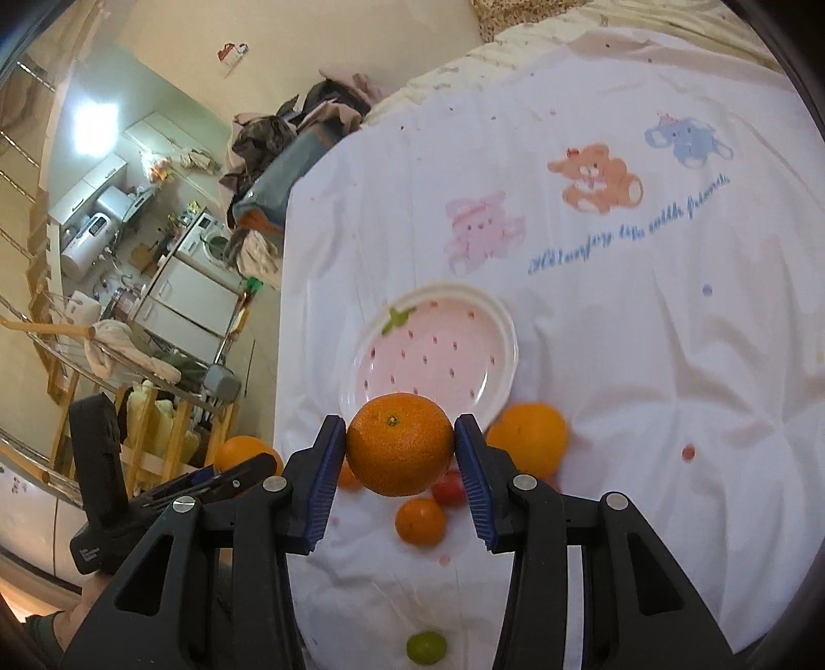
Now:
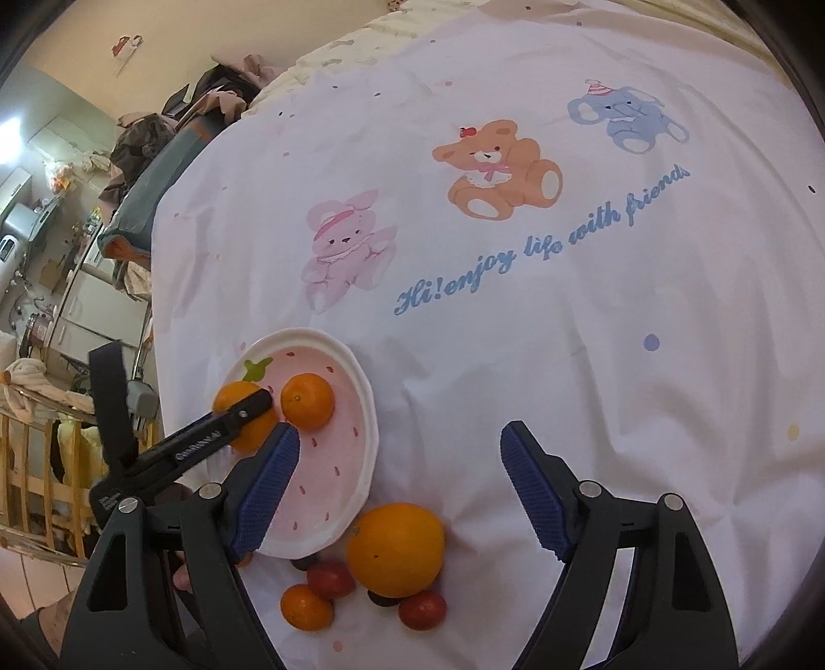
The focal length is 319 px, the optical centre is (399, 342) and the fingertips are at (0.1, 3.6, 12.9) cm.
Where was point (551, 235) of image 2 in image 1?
[637, 225]
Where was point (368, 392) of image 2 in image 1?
[510, 323]
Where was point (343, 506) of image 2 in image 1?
[480, 414]
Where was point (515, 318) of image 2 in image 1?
[615, 276]
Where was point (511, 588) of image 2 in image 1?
[617, 471]
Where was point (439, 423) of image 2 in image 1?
[562, 348]
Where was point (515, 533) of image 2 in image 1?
[620, 427]
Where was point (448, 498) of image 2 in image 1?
[569, 402]
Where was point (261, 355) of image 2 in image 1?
[405, 305]
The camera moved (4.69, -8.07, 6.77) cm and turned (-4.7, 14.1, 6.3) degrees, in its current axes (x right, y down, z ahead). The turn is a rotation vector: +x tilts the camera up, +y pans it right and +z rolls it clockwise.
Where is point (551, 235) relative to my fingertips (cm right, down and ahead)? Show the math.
Match in image 1: (637, 225)
Lens distortion: too large to triangulate
Estimated depth ≈ 20.1 cm
Right of the camera ≈ 10.9 cm
Down from the camera ≈ -7.7 cm
Offset = (right, down, depth) − fingertips = (10.9, -7.7, 20.1) − (0.1, 3.6, 12.9) = (10.8, -11.3, 7.2) cm
Would closing now pinch that exact spot? no
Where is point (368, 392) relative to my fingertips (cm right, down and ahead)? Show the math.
Match in image 1: (510, 323)
Lens distortion: small
Without the rotation = (510, 323) rotated by (4.7, -14.1, -6.3) degrees = (424, 291)
Shift in y = 291 − 392 = -101 px
Pixels from centre = 291 − 342 = -51 px
Depth = (focal length × move down − pixels from centre × move ahead) / shift = (319 × (-8.07) − (-51) × 6.77) / (-101) = (-2574.33 − (-345.27)) / (-101) = -2229.06 / (-101) = 22.1 cm
Right of the camera = (x − centre x) × depth / focal length = (368 − 399) × 22.1 / 319 = -2.1 cm
Down from the camera = (y − centre y) × depth / focal length = (392 − 342) × 22.1 / 319 = 3.5 cm
Offset = (right, down, depth) − fingertips = (-2.1, 3.5, 22.1) − (0.1, 3.6, 12.9) = (-2.2, -0.1, 9.2) cm
Would closing now pinch that exact spot? no
